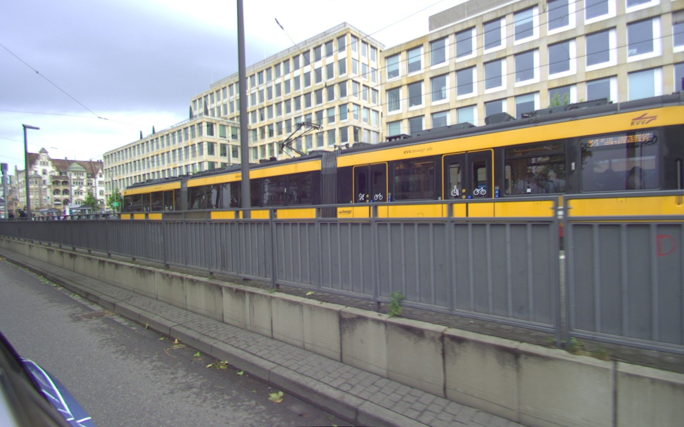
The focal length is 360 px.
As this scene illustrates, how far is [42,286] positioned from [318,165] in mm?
9357

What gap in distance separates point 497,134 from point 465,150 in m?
0.95

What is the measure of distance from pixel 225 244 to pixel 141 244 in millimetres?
2782

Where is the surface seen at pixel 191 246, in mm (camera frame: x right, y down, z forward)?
(-2153, 497, 5260)

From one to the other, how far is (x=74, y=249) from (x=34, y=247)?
4217 mm

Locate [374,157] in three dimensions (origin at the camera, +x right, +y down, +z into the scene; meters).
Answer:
(1.34, -1.89, 12.59)

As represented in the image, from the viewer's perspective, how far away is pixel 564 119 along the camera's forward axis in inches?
348

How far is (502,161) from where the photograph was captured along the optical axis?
9808 millimetres

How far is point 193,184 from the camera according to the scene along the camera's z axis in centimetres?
2108

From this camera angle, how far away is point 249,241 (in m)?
4.36

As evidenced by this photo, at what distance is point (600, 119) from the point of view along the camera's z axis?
330 inches

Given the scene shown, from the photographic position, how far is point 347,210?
1338 centimetres

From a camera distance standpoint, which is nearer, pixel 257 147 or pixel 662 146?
pixel 662 146

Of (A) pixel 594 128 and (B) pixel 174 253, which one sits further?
(A) pixel 594 128

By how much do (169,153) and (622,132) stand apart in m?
81.9

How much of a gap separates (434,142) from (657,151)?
5.78m

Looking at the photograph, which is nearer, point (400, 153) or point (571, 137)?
point (571, 137)

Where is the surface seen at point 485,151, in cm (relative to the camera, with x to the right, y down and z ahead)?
(422, -169, 1009)

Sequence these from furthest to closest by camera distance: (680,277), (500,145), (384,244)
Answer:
(500,145), (384,244), (680,277)

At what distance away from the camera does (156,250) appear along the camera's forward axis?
609 cm

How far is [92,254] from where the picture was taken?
8644 mm

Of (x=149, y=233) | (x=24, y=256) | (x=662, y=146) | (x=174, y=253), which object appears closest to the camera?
(x=174, y=253)

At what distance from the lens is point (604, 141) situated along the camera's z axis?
8337mm
